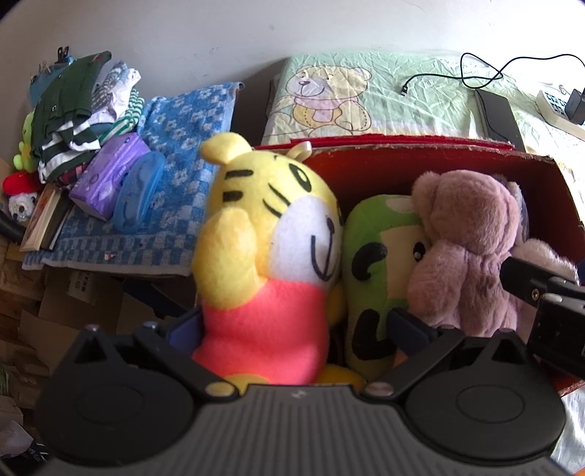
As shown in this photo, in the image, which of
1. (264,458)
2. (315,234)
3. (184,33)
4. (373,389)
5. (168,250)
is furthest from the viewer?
(184,33)

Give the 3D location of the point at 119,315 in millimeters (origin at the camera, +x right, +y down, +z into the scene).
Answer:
(-899, 353, 1092)

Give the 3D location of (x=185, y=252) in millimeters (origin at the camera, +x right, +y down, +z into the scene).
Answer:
(-150, 12, 331)

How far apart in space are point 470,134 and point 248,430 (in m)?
0.447

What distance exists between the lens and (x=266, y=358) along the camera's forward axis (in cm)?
11.3

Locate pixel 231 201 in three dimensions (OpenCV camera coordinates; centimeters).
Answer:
(-3.3, -2.0, 12.7)

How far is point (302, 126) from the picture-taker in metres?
0.381

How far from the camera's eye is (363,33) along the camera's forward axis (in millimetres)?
432

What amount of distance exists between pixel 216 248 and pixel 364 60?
53.5cm

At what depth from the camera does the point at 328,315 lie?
0.534ft

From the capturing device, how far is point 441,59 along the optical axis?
1.433 feet

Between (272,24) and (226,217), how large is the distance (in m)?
0.551

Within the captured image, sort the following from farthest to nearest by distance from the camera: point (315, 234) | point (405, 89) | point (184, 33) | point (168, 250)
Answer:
1. point (184, 33)
2. point (405, 89)
3. point (168, 250)
4. point (315, 234)

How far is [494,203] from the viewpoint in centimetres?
11.7

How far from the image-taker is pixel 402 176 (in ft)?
0.679

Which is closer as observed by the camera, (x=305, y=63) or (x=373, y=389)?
(x=373, y=389)

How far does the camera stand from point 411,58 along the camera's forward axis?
444mm

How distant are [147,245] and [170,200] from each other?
0.249 ft

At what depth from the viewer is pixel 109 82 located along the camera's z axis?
366 mm

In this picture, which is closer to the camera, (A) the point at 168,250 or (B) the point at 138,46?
(A) the point at 168,250

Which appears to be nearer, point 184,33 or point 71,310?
point 184,33

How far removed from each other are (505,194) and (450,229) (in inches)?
1.68

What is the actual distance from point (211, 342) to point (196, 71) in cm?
66.4
